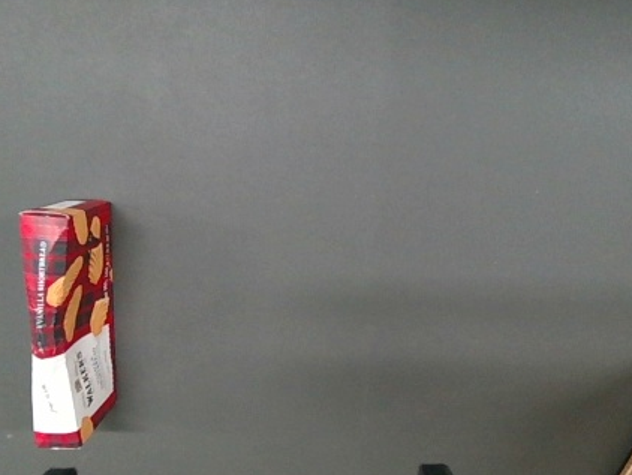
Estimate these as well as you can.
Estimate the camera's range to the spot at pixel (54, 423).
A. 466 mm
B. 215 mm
A

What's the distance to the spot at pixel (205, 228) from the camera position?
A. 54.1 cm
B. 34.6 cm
A

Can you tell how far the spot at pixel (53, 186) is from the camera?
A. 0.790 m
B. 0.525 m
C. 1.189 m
B

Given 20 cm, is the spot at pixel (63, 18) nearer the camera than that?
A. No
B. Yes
A

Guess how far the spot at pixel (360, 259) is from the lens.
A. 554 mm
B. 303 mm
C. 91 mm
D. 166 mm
A

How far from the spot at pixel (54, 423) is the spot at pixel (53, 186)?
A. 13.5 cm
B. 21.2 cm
B

